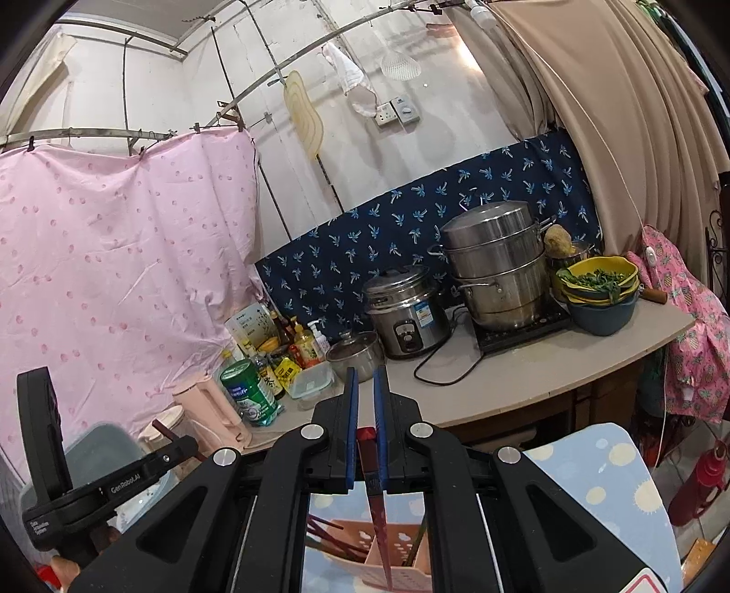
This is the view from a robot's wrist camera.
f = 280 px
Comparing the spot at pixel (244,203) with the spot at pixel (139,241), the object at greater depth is the spot at pixel (244,203).
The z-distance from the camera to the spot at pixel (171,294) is 30.5 in.
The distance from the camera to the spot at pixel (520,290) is 25.3 in.
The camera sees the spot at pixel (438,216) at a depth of 38.3 in.
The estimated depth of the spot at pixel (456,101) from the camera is 35.3 in.
